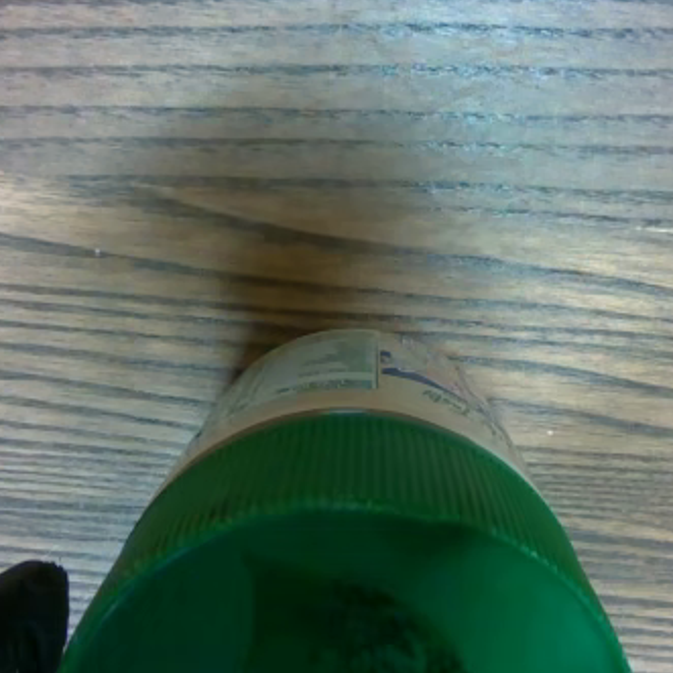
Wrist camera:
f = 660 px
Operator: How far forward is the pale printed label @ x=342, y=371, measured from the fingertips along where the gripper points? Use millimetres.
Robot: 29 millimetres
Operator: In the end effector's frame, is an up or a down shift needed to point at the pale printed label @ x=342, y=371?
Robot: up
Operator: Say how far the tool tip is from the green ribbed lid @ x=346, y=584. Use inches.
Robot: 1 inch
